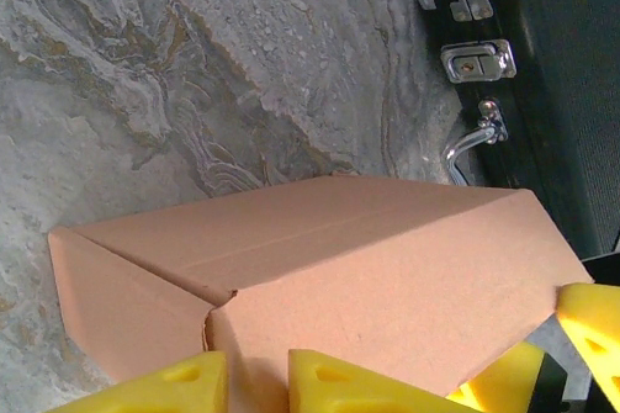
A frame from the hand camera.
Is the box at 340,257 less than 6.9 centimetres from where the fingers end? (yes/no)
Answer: yes
